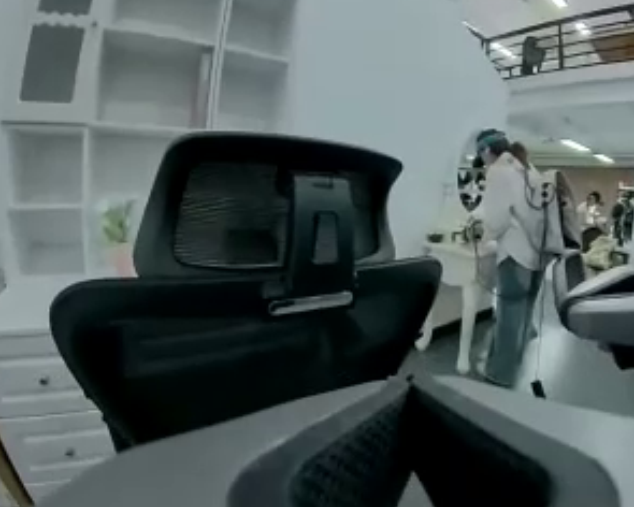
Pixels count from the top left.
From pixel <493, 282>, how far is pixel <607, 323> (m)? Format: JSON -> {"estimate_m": 1.71}
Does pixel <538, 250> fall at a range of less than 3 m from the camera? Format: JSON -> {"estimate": true}
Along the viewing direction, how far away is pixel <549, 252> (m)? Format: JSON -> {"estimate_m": 1.35}
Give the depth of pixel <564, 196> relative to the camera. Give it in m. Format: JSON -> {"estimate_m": 1.24}
